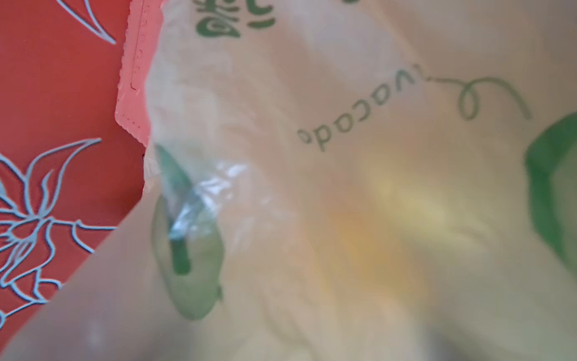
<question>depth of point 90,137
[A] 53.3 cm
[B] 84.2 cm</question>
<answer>A</answer>
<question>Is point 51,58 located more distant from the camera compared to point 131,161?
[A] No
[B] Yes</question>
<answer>A</answer>
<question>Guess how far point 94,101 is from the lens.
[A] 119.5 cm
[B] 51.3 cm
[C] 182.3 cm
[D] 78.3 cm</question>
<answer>B</answer>
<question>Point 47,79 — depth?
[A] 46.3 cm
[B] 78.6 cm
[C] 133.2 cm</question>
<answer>A</answer>
